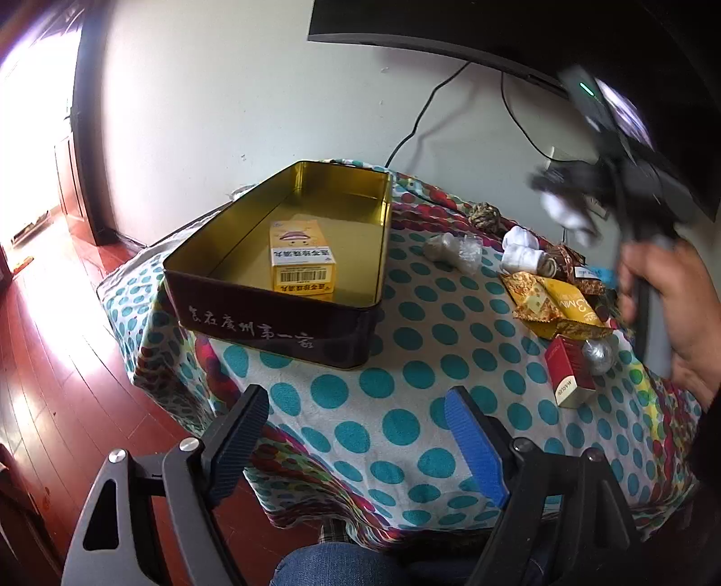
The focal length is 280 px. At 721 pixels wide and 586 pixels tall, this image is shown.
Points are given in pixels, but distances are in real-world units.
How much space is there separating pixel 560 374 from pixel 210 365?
11.66 inches

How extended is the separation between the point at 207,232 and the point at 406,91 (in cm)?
49.2

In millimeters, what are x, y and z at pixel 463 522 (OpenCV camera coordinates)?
(86, 168, 160)

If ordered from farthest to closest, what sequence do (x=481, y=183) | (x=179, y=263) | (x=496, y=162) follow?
1. (x=481, y=183)
2. (x=496, y=162)
3. (x=179, y=263)

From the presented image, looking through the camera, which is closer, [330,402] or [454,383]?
[330,402]

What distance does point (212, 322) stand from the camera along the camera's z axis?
176 millimetres

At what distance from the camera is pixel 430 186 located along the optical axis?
48.0cm

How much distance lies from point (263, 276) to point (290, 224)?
57 millimetres

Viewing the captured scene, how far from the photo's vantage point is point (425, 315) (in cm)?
24.1

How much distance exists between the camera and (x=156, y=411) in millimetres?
666

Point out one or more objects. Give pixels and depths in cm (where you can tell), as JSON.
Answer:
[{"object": "yellow snack pack", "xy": [559, 307], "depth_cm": 23.6}, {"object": "silver ball", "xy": [597, 356]}, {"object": "gold-lined tin", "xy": [216, 280]}, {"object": "red box", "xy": [568, 374], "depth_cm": 17.8}, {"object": "clear bag", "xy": [451, 248]}, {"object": "yellow medicine box", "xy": [302, 262], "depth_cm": 20.9}]

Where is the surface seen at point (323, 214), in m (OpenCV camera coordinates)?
(-0.045, -0.135, 0.369)

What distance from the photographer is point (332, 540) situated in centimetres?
45.9

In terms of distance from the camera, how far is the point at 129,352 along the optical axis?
0.36 m

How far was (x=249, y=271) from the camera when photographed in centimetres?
24.8

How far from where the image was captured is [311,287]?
222mm

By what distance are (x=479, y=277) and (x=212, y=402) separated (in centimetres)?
31.9

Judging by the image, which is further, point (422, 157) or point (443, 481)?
point (422, 157)
